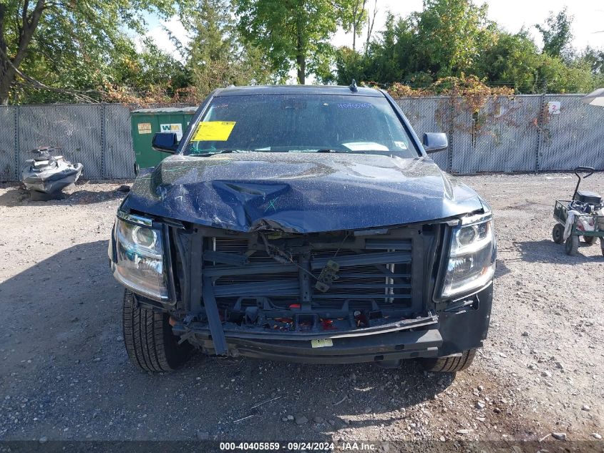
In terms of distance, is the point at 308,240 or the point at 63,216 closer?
the point at 308,240

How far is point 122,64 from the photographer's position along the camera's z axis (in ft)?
61.1

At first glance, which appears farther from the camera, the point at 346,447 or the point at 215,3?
the point at 215,3

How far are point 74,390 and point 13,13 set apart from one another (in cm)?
1608

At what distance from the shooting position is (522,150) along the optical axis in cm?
1421

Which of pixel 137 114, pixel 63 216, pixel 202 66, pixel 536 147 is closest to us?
pixel 63 216

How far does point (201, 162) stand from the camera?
3.02 m

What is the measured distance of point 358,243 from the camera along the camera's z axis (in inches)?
97.3

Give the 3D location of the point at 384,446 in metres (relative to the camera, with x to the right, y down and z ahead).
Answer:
(0.45, 1.21, 2.54)

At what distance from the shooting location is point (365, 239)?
8.15 feet

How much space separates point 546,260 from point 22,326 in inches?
232

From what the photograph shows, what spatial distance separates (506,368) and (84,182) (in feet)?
42.8

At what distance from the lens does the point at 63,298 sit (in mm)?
4732

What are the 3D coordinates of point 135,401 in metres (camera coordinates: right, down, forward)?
(-1.07, 1.13, 2.97)

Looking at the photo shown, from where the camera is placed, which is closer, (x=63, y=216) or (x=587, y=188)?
(x=63, y=216)

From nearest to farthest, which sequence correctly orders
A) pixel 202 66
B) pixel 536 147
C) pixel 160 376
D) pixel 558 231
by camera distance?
pixel 160 376 < pixel 558 231 < pixel 536 147 < pixel 202 66

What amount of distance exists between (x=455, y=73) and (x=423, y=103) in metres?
9.31

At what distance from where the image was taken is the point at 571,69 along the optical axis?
22448 mm

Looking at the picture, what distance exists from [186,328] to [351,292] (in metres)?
0.93

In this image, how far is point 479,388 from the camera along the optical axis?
3095mm

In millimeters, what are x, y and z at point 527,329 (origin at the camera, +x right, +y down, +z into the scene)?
(1914, 877, 3921)

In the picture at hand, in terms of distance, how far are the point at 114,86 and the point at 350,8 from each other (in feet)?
45.5

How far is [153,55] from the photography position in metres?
20.5
